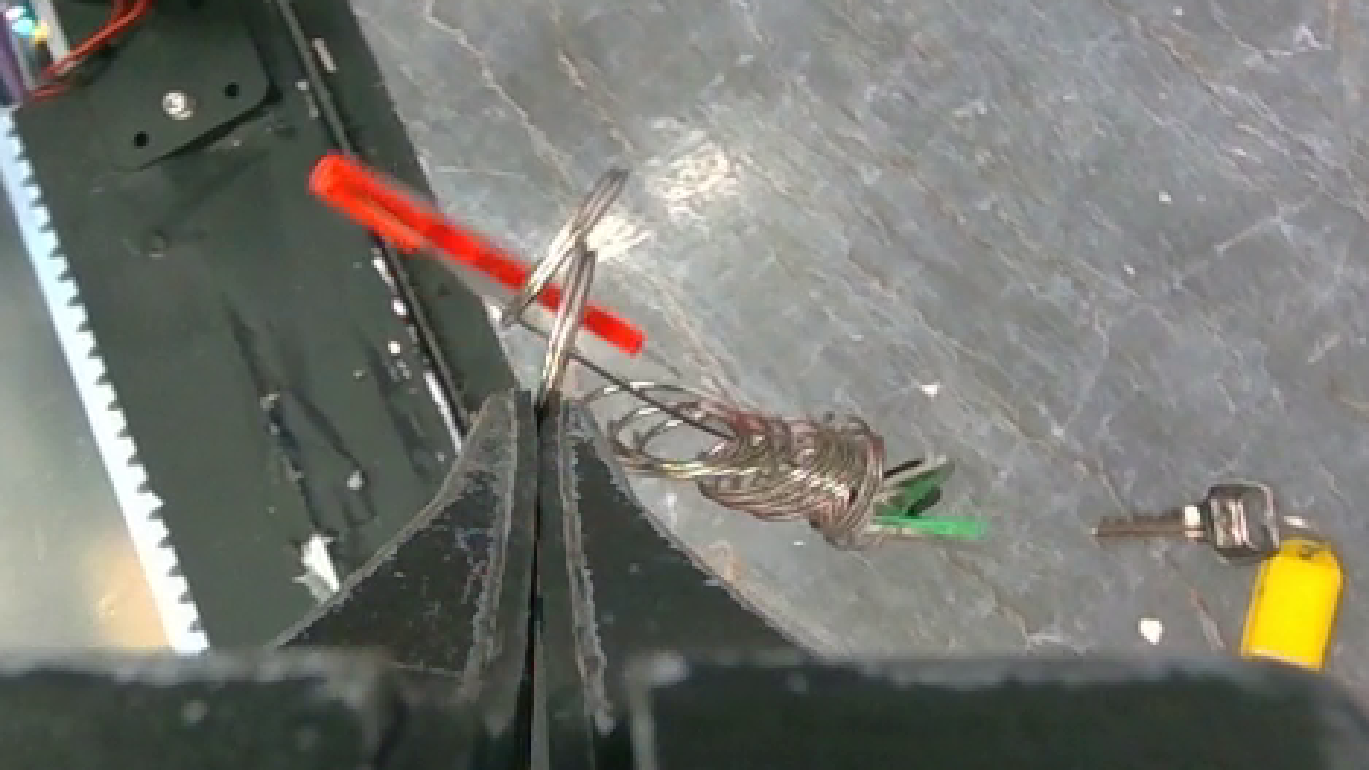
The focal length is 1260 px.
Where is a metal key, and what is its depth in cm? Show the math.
Location: (1236, 520)
Endpoints: (1098, 522), (1285, 522)
Size in the image = 1285 - 1098 = 187 px
Real size: about 5.4 cm
Distance from the camera = focal length * real size / size in the image = 1260 * 5.4 / 187 = 36.4 cm
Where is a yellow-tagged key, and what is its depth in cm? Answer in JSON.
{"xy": [1294, 619], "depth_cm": 37.5}
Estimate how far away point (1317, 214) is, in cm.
39.4
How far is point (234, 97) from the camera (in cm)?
47.1
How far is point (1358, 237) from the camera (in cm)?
39.1
